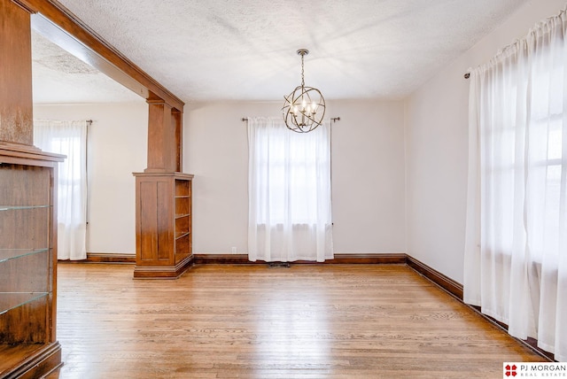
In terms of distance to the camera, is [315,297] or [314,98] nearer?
[315,297]

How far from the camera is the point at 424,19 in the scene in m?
2.69

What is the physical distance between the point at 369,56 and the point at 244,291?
327 centimetres

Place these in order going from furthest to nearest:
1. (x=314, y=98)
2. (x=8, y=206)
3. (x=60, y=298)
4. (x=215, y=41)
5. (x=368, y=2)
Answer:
(x=314, y=98) → (x=60, y=298) → (x=215, y=41) → (x=368, y=2) → (x=8, y=206)

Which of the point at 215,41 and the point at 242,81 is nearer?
the point at 215,41

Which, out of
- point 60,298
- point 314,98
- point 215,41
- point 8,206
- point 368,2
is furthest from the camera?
point 314,98

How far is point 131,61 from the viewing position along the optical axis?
11.5ft

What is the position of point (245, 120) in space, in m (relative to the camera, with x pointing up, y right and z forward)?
(1.21, -0.66, 5.18)

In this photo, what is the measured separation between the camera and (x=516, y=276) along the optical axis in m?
2.40

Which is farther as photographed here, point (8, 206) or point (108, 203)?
point (108, 203)

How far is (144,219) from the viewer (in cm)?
439

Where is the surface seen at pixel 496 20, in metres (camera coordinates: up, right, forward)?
(1.56, 1.97, 2.72)

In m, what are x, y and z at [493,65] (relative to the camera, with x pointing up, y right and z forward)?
(1.20, 2.01, 2.83)

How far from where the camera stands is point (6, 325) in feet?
7.06

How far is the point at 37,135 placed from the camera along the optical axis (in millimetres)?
5223

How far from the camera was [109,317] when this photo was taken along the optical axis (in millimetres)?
3068

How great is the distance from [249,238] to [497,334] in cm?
353

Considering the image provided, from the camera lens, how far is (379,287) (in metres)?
3.92

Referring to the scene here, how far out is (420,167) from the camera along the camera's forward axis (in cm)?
457

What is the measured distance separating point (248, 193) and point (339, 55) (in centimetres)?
272

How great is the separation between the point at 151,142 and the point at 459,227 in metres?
4.40

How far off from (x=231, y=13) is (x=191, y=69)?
139cm

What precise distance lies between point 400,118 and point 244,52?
311 cm
